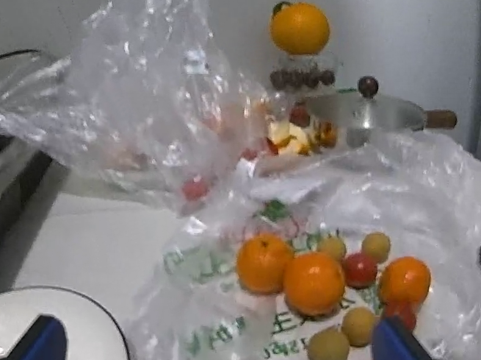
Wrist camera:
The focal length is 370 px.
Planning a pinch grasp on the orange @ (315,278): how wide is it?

approximately 42 millimeters

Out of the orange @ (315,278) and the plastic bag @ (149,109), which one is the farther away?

the plastic bag

